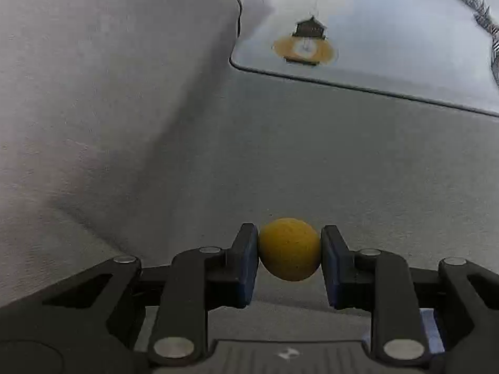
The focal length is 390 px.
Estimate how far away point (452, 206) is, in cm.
30.2
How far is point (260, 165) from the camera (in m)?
0.312
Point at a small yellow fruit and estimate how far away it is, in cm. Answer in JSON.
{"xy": [289, 244], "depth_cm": 13.0}
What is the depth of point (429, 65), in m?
0.384
